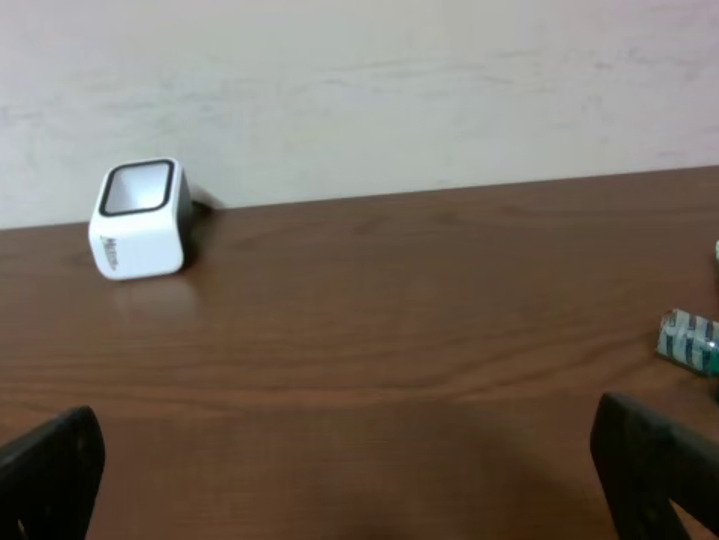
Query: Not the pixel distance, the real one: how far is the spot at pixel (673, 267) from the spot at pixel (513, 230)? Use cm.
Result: 14.2 centimeters
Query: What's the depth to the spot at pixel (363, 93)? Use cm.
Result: 54.0 centimeters
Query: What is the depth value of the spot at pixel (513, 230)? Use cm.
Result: 50.5 centimeters
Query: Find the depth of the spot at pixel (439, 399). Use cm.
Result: 32.1 centimeters
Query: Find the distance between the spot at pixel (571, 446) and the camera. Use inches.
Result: 11.2 inches
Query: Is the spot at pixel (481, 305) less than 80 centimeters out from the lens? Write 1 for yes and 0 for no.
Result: 1
